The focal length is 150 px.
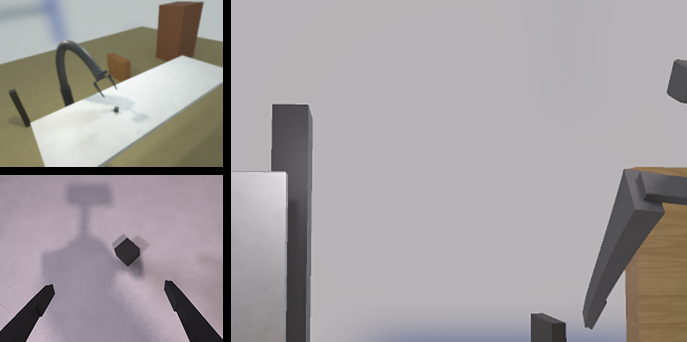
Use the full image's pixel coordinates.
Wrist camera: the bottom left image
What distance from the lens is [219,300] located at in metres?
0.21

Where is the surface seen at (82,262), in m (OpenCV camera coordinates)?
(-0.049, 0.007, 0.270)

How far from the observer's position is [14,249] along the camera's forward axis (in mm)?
306

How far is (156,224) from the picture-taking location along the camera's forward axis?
27.4 centimetres

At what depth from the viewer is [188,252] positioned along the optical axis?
0.797ft

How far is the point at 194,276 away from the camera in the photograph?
227 mm

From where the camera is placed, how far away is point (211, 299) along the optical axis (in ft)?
0.69

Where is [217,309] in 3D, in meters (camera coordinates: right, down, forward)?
(0.149, 0.072, 0.203)

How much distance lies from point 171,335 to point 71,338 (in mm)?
141

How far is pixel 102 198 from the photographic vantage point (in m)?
0.32

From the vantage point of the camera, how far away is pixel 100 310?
0.23 m

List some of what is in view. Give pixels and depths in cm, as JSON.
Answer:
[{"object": "cube", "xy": [127, 251], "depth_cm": 23.1}]
